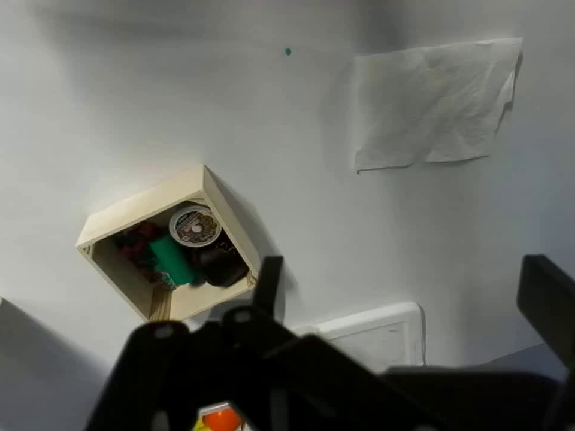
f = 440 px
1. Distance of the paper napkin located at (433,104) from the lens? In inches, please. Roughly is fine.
~19 in
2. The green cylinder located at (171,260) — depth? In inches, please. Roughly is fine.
~18 in
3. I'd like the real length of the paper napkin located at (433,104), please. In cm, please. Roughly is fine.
~19 cm
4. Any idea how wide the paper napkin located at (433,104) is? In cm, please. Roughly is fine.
~13 cm
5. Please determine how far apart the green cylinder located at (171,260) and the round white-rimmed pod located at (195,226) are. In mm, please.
~58 mm
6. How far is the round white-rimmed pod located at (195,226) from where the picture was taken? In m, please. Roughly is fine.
~0.44 m
